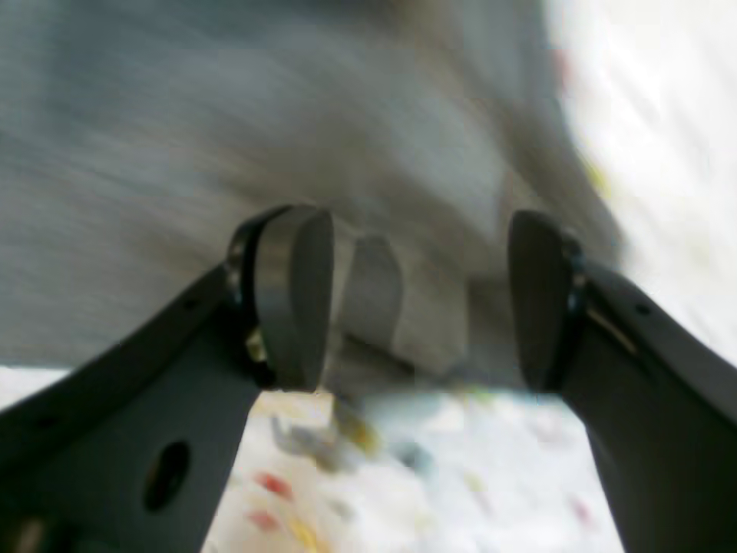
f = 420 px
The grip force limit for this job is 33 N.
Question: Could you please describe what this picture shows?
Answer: Two dark gripper fingers are held over what looks like grey fabric lying on a white surface patterned with small colourful marks.

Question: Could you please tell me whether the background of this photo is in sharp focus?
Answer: No, the background is quite blurry.

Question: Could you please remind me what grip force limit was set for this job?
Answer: 33 N

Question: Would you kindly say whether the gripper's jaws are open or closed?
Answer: The jaws are open, with a clear gap between them.

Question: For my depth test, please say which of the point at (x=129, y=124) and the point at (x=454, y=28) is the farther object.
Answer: the point at (x=129, y=124)

